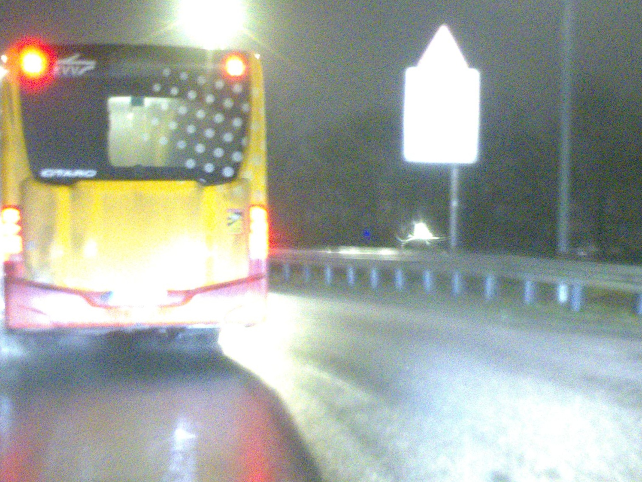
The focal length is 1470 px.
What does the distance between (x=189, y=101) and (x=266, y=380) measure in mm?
2627

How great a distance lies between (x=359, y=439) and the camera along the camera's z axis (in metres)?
9.94

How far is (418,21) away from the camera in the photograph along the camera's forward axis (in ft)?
83.4

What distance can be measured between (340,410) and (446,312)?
33.6ft

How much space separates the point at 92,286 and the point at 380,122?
1294cm

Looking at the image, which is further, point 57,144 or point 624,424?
point 57,144

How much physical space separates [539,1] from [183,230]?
44.1ft

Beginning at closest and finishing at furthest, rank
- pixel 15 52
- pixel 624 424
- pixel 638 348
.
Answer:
pixel 624 424
pixel 15 52
pixel 638 348

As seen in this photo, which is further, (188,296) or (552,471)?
(188,296)

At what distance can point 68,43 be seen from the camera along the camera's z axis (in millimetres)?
13206

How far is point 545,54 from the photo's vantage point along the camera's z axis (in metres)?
25.4

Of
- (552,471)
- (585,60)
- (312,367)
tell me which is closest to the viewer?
(552,471)

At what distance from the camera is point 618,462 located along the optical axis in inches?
349

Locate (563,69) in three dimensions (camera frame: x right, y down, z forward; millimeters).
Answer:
(4203, -2953, 25429)

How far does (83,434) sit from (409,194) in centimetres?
1301

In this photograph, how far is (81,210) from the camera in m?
13.3

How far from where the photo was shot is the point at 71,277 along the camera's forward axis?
1324cm

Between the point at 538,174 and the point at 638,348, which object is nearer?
the point at 638,348

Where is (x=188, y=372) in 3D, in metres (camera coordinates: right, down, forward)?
(-1.24, 1.21, 13.70)

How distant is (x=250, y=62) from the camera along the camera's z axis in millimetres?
13628

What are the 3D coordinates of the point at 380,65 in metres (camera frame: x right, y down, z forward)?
(1.04, -3.03, 25.58)

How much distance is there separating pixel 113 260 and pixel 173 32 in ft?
6.93

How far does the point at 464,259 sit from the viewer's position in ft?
72.3
